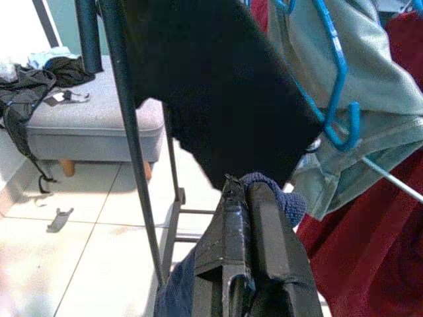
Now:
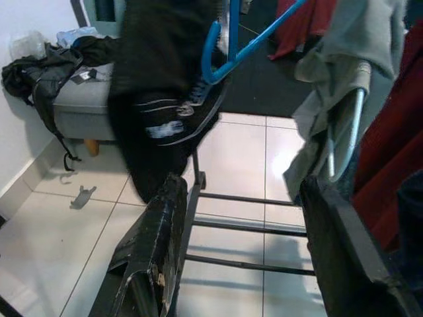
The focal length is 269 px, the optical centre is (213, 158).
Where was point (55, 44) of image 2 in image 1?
[26, 65]
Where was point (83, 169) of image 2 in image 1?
[59, 190]
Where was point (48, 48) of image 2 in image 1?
[19, 70]
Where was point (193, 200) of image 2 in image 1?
[174, 217]
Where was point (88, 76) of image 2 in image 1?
[62, 98]
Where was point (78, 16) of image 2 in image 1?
[49, 36]
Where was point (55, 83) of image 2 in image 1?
[28, 106]
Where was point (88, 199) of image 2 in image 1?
[65, 221]
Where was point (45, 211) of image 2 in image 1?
[20, 236]
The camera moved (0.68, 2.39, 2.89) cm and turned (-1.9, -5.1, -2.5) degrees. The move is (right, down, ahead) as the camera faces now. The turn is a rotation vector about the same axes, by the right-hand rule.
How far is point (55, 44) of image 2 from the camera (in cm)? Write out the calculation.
Match in image 1: (26, 65)
Lens distortion: small
Without the rotation = (26, 65) rotated by (1.9, 5.1, 2.5) degrees = (62, 53)
Disparity in y = 53 - 44 = 9 px, too small to triangulate
Depth ≈ 101.1 cm
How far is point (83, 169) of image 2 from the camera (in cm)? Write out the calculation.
Match in image 1: (59, 190)
Lens distortion: small
Without the rotation = (59, 190) rotated by (1.9, 5.1, 2.5) degrees = (89, 174)
Disparity in x = 89 - 83 = 6 px, too small to triangulate
Depth ≈ 106.8 cm
